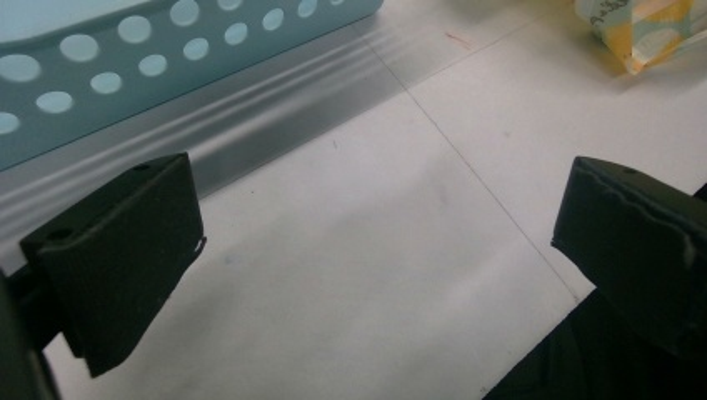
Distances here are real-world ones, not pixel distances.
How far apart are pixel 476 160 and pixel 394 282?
2.45 inches

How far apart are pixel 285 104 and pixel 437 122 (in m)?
0.064

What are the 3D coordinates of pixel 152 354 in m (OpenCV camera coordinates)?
(-0.059, 0.046, 0.107)

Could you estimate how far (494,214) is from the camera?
0.141m

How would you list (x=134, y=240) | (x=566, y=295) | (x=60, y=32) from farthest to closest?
1. (x=566, y=295)
2. (x=60, y=32)
3. (x=134, y=240)

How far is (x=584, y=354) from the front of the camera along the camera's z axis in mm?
125

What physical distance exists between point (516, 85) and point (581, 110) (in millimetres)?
33

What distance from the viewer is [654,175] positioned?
160 mm

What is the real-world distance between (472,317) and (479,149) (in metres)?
0.068

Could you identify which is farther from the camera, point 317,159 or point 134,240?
point 317,159

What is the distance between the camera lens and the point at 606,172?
0.233ft

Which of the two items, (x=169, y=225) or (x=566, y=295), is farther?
(x=566, y=295)

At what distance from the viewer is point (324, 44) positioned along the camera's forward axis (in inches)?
6.24

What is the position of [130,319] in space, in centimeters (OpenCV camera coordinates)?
(-3.9, 2.1, 6.4)

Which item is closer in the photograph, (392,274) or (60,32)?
(60,32)

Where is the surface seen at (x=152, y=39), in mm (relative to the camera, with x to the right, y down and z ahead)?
(-60, -48, 108)

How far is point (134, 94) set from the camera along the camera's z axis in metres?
0.123

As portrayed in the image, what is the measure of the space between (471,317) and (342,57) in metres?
0.117

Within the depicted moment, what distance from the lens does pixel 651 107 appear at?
0.175 meters

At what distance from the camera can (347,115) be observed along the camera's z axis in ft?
0.484

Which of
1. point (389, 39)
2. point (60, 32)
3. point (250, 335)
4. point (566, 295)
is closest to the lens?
point (60, 32)

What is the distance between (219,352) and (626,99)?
21.0 centimetres

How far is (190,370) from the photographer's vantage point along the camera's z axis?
10.7 cm
